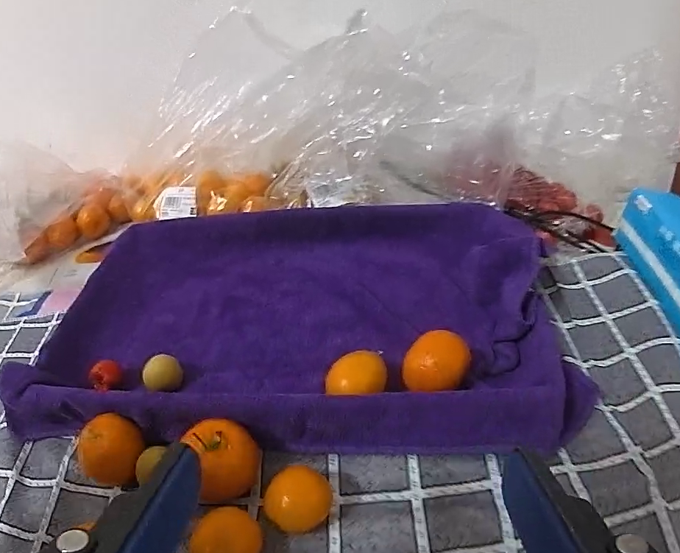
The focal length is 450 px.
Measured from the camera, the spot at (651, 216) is 300 millimetres away.
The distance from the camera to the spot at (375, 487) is 214 millimetres.
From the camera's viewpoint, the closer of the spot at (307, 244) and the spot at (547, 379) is the spot at (547, 379).
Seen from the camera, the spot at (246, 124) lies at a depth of 435 millimetres.
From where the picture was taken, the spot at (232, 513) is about 180 millimetres away.
